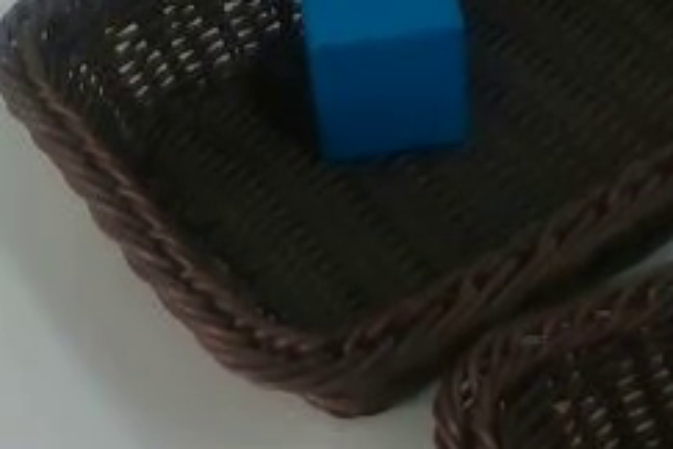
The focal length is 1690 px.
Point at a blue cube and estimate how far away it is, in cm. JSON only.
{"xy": [383, 48], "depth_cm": 52.9}
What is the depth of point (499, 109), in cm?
57.4
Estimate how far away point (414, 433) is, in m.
0.511
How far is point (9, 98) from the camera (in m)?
0.530
